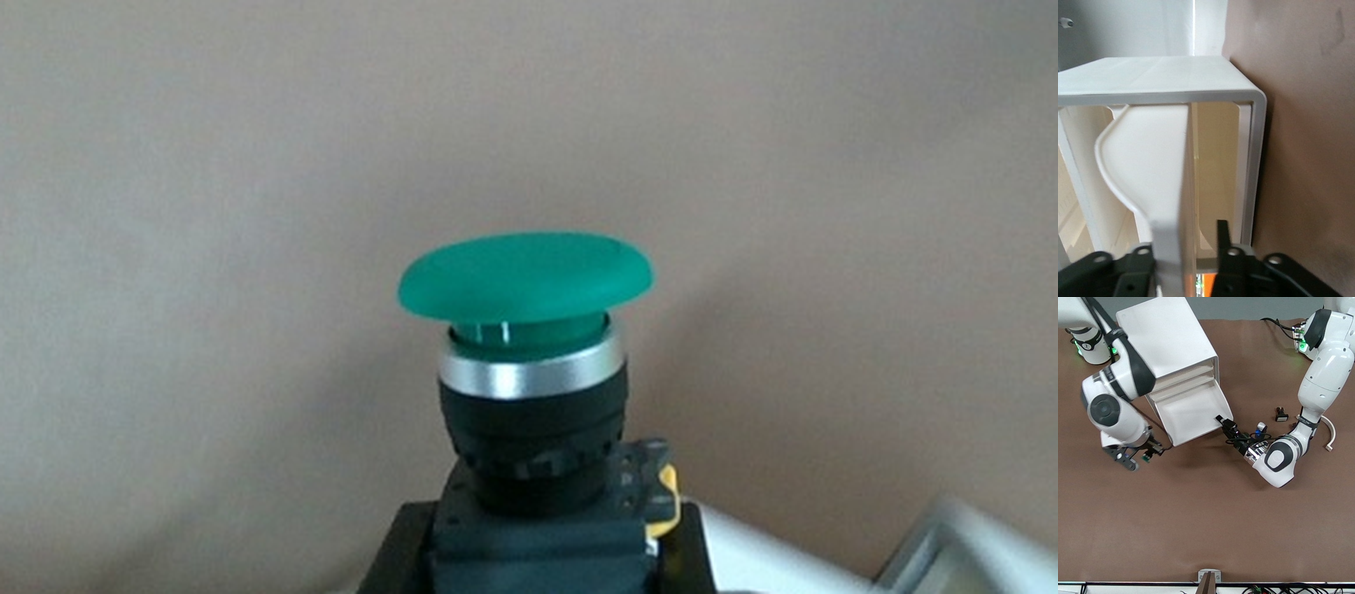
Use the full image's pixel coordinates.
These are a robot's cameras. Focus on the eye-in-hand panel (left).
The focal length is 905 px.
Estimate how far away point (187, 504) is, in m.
0.36
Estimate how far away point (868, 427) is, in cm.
36.2
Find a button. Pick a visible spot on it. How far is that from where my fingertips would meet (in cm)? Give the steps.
Where the fingertips would meet: at (547, 548), depth ≈ 16.4 cm
Button: at (527, 283), depth ≈ 13.4 cm
Ahead = object depth - fingertip depth = 13.4 - 16.4 = -3.0 cm
Right of the fingertips ≈ -0.1 cm
Down from the fingertips ≈ -5.0 cm
Distance = √(ahead² + right² + down²) = √((-3.0)² + (-0.1)² + (-5.0)²) = 5.8 cm
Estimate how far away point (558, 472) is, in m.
0.14
